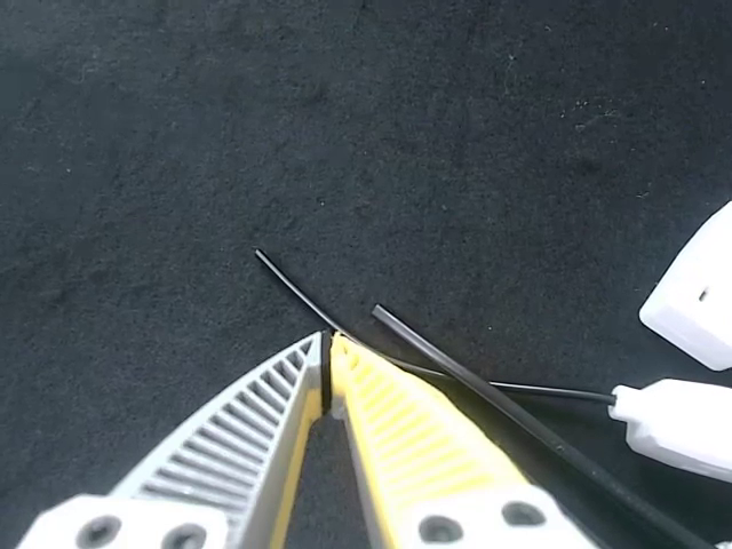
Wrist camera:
If I drew a straight line from the surface at (467, 439) to the surface at (429, 69), how long would it be?
Options: 11 cm | 27 cm | 17 cm
17 cm
Distance from camera: which is greater, the surface at (429, 69) or the surface at (467, 439)?
Options: the surface at (467, 439) | the surface at (429, 69)
the surface at (429, 69)
Please determine how far apart the surface at (594, 77) and the surface at (263, 396) are.
Options: 19 cm | 9 cm | 39 cm
19 cm
